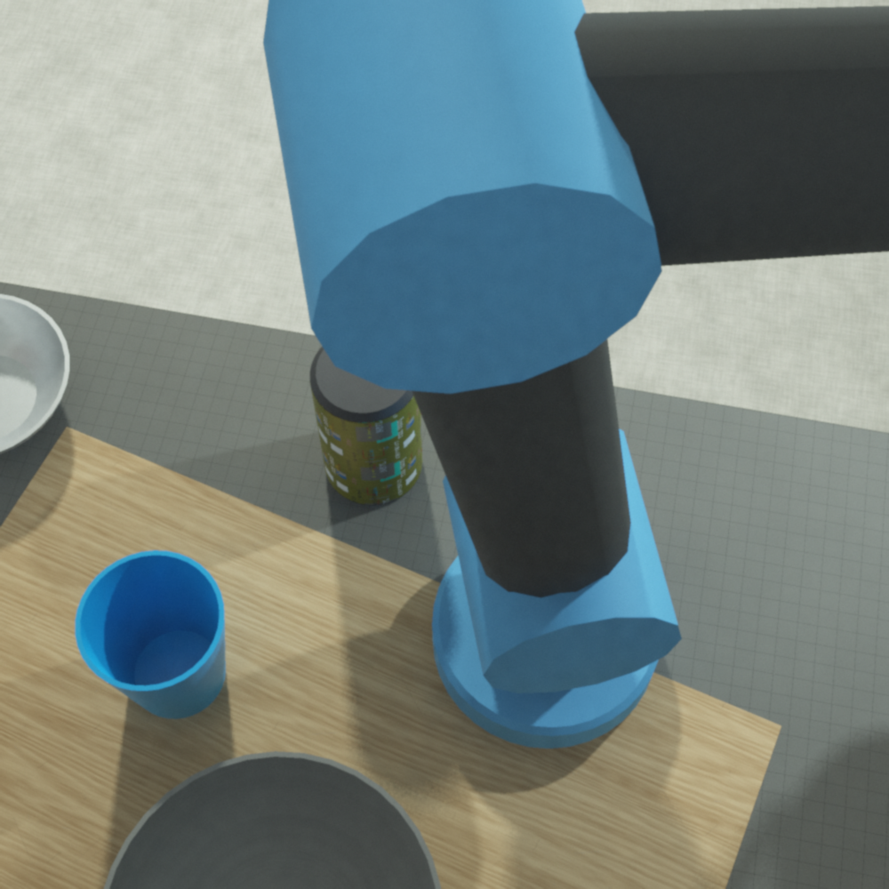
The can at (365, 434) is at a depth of 834 millimetres.
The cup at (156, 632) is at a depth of 874 millimetres.
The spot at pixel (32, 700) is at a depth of 863 millimetres.
